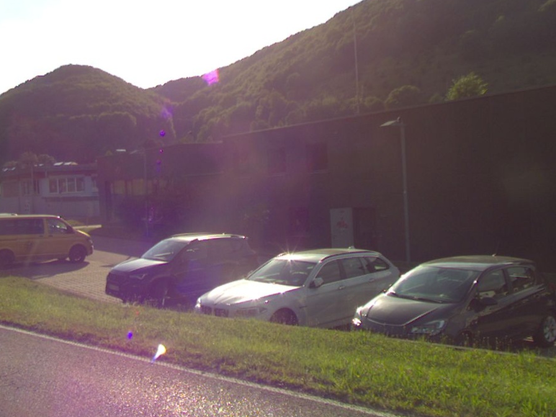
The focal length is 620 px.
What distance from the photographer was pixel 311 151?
28.4 m

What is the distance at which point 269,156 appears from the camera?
30.1 m

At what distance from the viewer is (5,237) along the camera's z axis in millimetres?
21729

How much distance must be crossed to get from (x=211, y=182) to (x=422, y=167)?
1237 cm

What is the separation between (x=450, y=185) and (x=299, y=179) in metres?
7.16

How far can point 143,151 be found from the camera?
3812 cm

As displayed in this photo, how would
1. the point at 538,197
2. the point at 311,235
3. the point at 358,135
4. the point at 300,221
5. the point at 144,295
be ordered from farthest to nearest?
the point at 300,221
the point at 311,235
the point at 358,135
the point at 538,197
the point at 144,295

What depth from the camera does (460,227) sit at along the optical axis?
2327cm

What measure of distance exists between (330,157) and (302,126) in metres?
2.15

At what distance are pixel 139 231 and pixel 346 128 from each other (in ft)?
54.5

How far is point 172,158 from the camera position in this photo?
35714 mm

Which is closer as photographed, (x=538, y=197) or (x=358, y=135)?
(x=538, y=197)

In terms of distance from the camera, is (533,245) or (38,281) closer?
(38,281)

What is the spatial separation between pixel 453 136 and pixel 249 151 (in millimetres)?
10867

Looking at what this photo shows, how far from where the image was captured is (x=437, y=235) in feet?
78.7

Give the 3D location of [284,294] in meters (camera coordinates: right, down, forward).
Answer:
(0.08, 1.47, 11.29)

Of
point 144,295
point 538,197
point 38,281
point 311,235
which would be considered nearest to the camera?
point 144,295

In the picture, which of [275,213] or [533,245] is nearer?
[533,245]

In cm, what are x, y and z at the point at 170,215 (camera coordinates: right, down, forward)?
(-572, 39, 3275)

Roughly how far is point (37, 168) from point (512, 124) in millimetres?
45258

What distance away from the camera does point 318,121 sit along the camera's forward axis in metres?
27.5

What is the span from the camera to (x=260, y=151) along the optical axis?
99.6ft

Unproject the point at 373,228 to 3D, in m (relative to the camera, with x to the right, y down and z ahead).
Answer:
(3.92, 0.82, 27.92)
